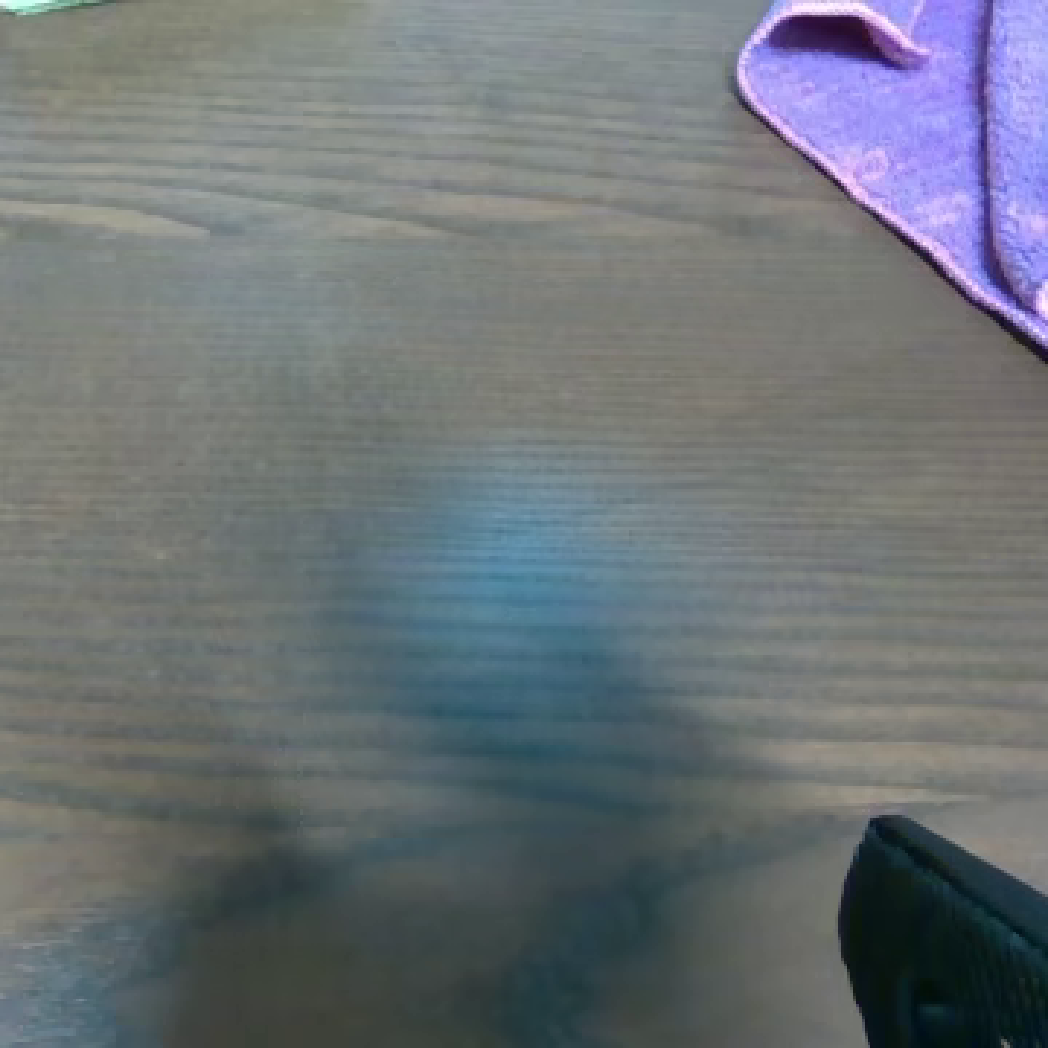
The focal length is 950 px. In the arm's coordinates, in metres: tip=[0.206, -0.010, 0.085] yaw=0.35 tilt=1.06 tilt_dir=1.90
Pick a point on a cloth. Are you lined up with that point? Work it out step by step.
Cloth: pixel (967, 106)
Spot straight below the gripper: (375, 1001)
Gap right in the image ≈ 0.198 m
Gap up in the image ≈ 0.280 m
Image right, in the arm's axes = (cos(yaw), sin(yaw)) = (cos(0.35), sin(0.35)) = (0.939, 0.343)
Image up, in the arm's axes = (-sin(yaw), cos(yaw)) = (-0.343, 0.939)
Move = gap right · image right + gap up · image up = 0.198 · (0.939, 0.343) + 0.280 · (-0.343, 0.939) = (0.090, 0.331) m
Goal = tip + move = (0.206, -0.010) + (0.090, 0.331) = (0.296, 0.321) m
Length of the move = √(0.090² + 0.331²) = 0.343 m
Lined up (within 0.02 m)? 0.343 ≥ 0.02, so no
